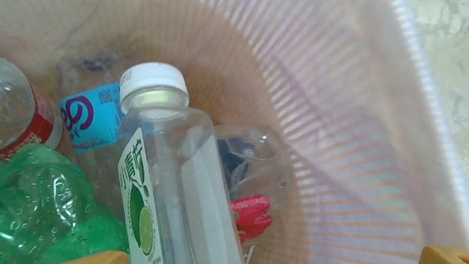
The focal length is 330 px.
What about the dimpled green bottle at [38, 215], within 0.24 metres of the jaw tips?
yep
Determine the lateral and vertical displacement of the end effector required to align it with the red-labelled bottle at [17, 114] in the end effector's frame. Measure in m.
0.144 metres left; 0.004 metres up
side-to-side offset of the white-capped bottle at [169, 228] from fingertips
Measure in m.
0.047 metres left
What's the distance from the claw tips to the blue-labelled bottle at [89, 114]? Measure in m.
0.176 metres
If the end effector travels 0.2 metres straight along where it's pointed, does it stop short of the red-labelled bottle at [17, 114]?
nope
